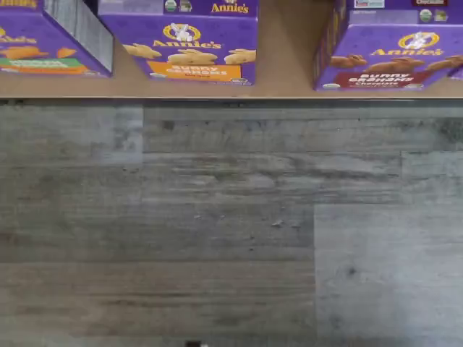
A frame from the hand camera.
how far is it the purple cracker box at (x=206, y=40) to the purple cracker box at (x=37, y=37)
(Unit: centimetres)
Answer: 16.6 cm.
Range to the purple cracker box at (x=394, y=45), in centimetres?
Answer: 40.6 cm.
